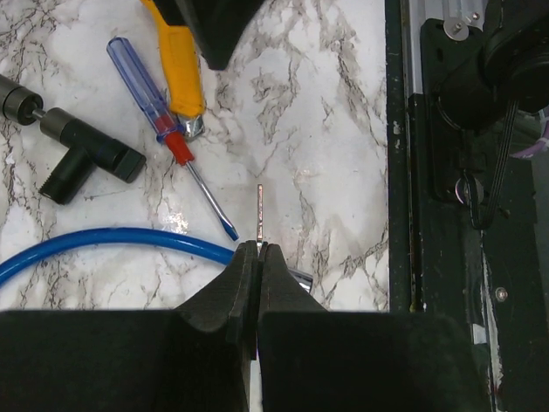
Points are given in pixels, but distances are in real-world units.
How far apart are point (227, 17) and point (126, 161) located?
13.1 cm

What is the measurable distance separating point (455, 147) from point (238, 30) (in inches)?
9.38

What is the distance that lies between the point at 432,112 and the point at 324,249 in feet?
0.57

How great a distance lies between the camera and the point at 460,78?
0.30 meters

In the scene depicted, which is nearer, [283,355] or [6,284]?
[283,355]

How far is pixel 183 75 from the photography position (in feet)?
0.94

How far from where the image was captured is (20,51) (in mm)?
283

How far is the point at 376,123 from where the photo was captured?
0.33 metres

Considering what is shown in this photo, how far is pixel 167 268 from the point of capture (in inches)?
10.35

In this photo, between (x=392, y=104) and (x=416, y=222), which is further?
(x=392, y=104)

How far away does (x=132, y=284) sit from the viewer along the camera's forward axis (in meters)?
0.26

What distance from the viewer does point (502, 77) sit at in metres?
0.24

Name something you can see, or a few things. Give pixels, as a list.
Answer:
- key (258, 215)

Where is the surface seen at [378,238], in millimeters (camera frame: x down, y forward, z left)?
(29, 300, -91)

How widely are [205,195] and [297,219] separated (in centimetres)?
7.9

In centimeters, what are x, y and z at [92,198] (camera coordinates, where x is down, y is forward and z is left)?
(-0.6, 26.5, 14.1)

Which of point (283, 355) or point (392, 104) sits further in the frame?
point (392, 104)

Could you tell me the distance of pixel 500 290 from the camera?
0.30 m
